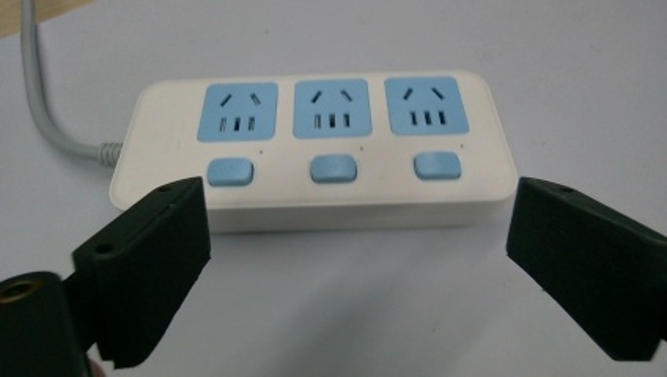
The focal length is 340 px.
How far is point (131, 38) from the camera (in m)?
0.227
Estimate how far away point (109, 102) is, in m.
0.200
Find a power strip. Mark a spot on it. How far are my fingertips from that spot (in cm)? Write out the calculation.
Where the fingertips would meet: at (364, 208), depth ~ 11.2 cm
Power strip: at (342, 151), depth ~ 14.4 cm
Ahead = object depth - fingertip depth = 14.4 - 11.2 = 3.2 cm
Right of the fingertips ~ -0.6 cm
Down from the fingertips ~ -2.2 cm
Total distance = sqrt(ahead**2 + right**2 + down**2) = sqrt(3.2**2 + (-0.6)**2 + (-2.2)**2) = 3.9 cm
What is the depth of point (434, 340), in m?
0.135
